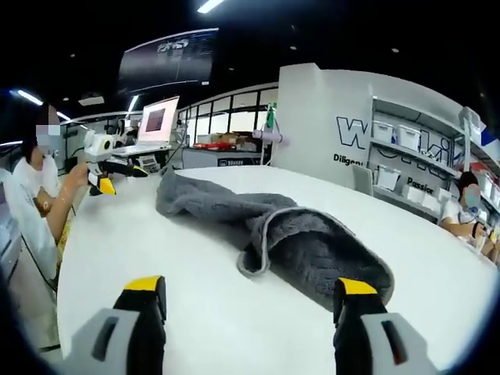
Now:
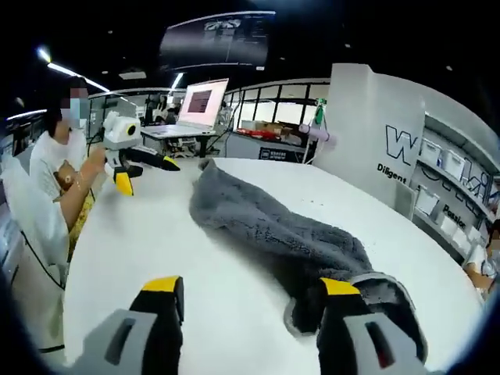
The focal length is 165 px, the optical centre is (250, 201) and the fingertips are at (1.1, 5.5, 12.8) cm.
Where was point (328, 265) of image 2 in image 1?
[260, 213]
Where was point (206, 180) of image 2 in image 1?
[166, 182]
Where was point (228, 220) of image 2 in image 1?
[185, 202]
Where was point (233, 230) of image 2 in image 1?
[189, 210]
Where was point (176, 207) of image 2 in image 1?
[146, 208]
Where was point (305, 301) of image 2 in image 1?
[252, 250]
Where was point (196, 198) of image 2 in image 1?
[160, 196]
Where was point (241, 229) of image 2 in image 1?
[194, 206]
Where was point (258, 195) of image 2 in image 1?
[209, 186]
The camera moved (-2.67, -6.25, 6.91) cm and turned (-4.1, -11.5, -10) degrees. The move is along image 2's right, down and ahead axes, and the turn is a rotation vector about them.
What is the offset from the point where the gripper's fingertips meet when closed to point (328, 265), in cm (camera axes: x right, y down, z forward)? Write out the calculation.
Same point in image 1: (260, 213)
Lens distortion: too large to triangulate
Depth by eye ≈ 16.4 cm
Right of the camera ≈ 8.9 cm
Down from the camera ≈ 7.3 cm
Offset = (right, down, depth) − fingertips = (8.9, 7.3, 16.4) − (1.1, 5.5, 12.8) = (7.8, 1.8, 3.6) cm
Between the fingers? no
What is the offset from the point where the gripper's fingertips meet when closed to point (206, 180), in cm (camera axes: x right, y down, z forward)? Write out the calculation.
Same point in image 1: (166, 182)
Lens distortion: too large to triangulate
Depth by eye ≈ 34.2 cm
Right of the camera ≈ -9.5 cm
Down from the camera ≈ -4.7 cm
Offset = (right, down, depth) − fingertips = (-9.5, -4.7, 34.2) − (1.1, 5.5, 12.8) = (-10.6, -10.2, 21.4) cm
Between the fingers? no
